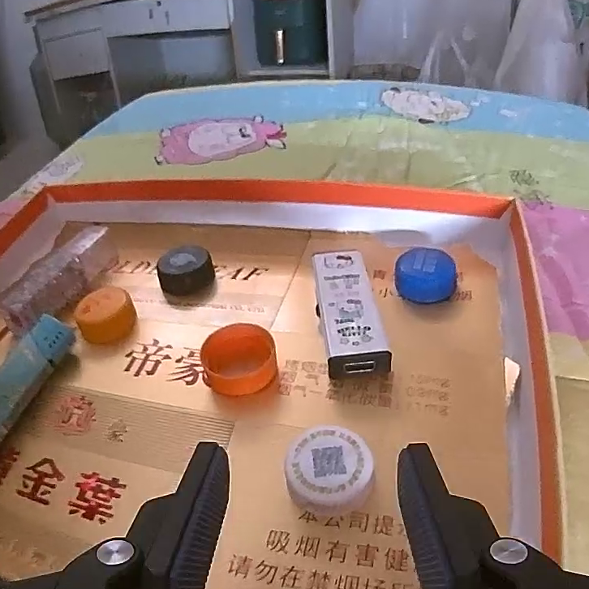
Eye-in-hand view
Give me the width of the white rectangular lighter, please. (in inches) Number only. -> 1.0
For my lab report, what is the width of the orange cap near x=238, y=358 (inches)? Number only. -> 1.2
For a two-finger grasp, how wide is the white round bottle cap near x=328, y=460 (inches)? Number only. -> 1.1
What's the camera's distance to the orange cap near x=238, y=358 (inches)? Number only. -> 7.8
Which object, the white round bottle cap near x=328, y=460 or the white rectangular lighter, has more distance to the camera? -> white rectangular lighter
